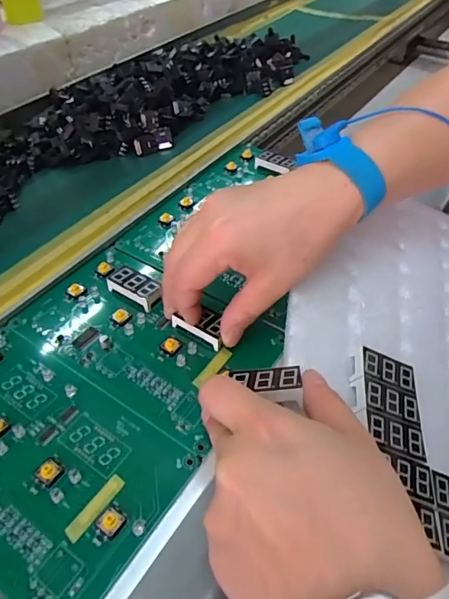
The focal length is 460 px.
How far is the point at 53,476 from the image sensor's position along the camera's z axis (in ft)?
0.785

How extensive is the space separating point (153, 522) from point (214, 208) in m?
0.167

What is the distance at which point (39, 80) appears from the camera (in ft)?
1.785

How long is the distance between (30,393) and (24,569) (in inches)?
3.82

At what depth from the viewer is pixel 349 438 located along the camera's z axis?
7.31 inches

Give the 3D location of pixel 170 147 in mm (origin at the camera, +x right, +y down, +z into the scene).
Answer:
(-54, -151, 455)

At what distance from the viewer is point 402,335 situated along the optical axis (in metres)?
0.294

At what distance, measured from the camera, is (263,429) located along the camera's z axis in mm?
181

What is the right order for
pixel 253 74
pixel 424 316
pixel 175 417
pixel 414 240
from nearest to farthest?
pixel 175 417 → pixel 424 316 → pixel 414 240 → pixel 253 74

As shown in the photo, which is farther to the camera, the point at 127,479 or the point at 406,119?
the point at 406,119

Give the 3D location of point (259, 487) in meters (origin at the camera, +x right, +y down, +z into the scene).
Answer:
(0.013, 0.069, 0.167)

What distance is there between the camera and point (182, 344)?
30.1cm

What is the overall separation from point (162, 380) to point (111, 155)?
26.8 cm

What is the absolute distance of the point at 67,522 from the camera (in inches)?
8.96

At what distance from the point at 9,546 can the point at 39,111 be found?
16.85 inches

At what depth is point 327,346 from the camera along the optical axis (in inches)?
10.55

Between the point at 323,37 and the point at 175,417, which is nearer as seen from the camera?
the point at 175,417

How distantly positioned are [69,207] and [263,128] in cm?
23.8

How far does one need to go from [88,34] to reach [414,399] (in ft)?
1.863

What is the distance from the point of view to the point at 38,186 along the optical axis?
0.419 m

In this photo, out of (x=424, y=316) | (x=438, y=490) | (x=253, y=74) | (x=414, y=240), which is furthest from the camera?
(x=253, y=74)

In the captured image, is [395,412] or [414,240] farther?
[414,240]

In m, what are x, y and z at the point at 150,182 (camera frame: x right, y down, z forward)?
(-0.067, -0.105, 0.410)
